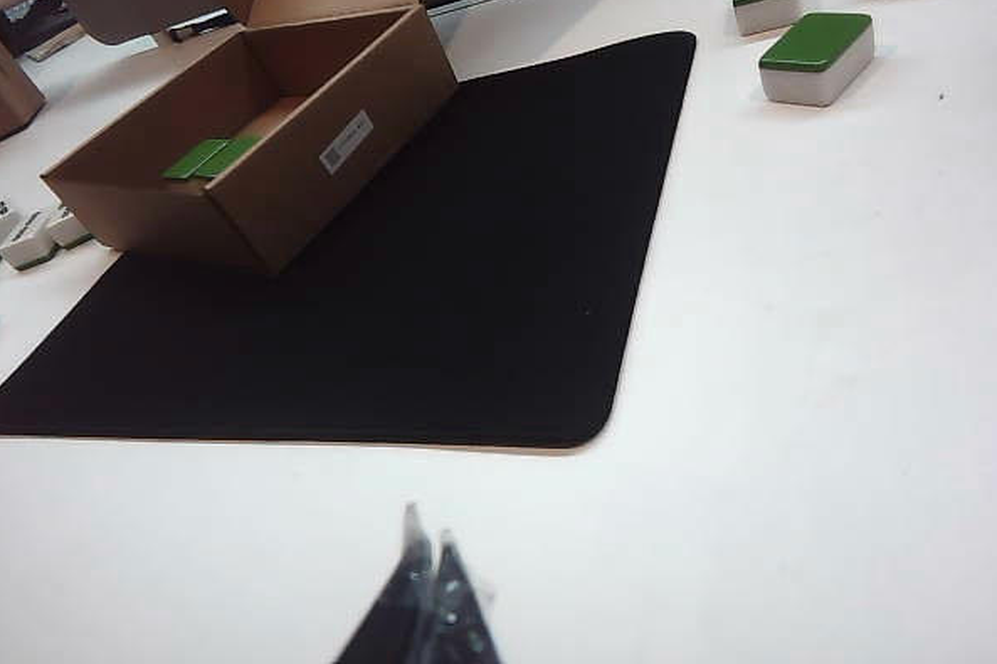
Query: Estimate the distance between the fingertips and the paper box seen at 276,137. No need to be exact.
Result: 34 centimeters
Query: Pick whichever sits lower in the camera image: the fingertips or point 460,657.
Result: point 460,657
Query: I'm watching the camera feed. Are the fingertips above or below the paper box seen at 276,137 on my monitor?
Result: below
